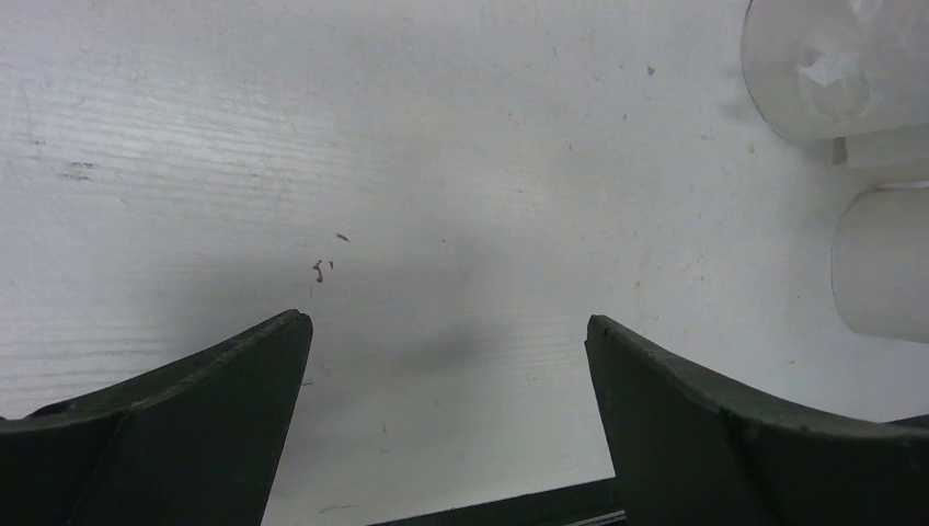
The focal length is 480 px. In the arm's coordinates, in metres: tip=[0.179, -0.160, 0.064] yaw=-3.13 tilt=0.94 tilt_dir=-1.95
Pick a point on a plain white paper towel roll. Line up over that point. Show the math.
Plain white paper towel roll: at (882, 235)
Spot straight below the gripper: (390, 304)
Error right in the picture ~ 0.330 m
Error up in the picture ~ 0.034 m
Picture right, in the arm's axes = (cos(yaw), sin(yaw)) = (cos(-3.13), sin(-3.13)) = (-1.000, -0.012)
Picture up, in the arm's axes = (-sin(yaw), cos(yaw)) = (0.012, -1.000)
Move = error right * picture right + error up * picture up = 0.330 * (-1.000, -0.012) + 0.034 * (0.012, -1.000) = (-0.330, -0.038) m
Goal = tip + move = (0.179, -0.160) + (-0.330, -0.038) = (-0.151, -0.198) m
Distance to move = sqrt((-0.330)**2 + (-0.038)**2) = 0.332 m
Already lined up (within 0.02 m)? 0.332 >= 0.02, so no
